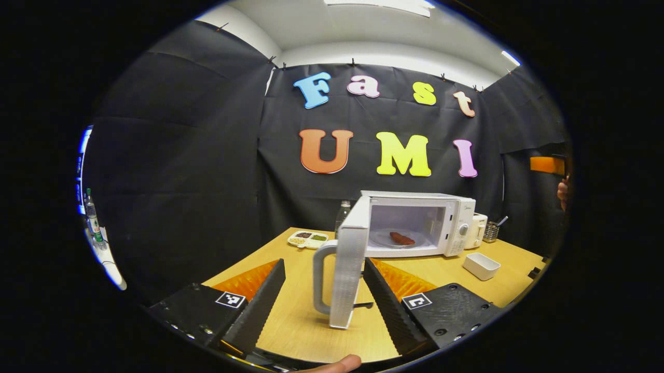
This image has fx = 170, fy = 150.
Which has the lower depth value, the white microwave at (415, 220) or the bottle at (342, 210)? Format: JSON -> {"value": "bottle"}
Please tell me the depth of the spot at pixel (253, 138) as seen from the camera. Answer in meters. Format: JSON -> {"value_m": 0.830}
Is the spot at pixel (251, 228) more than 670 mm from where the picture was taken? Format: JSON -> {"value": true}
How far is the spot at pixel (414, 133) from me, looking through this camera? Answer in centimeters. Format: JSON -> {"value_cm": 89.0}
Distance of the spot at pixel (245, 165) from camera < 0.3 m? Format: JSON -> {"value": false}
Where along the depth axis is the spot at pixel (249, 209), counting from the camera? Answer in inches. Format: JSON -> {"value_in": 32.6}
